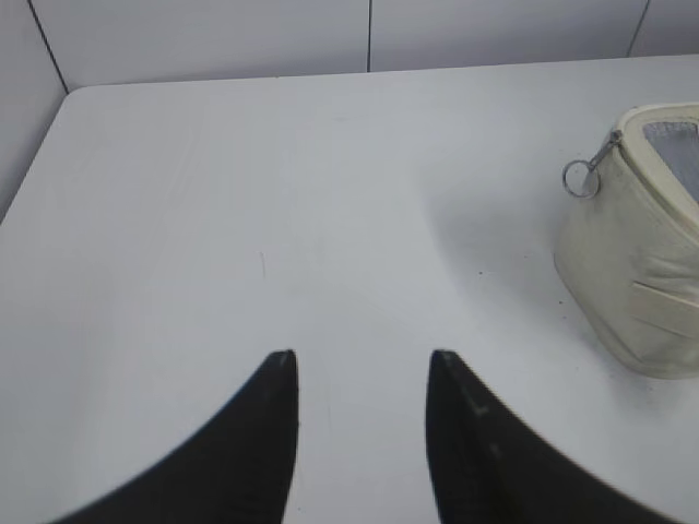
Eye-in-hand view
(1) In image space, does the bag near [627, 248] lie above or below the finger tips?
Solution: The bag near [627, 248] appears above the finger tips in the image.
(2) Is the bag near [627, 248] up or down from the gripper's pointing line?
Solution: The gripper should go down.
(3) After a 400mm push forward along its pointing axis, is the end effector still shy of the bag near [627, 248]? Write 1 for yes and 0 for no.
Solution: 0
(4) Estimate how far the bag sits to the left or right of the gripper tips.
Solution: Roughly 179mm right.
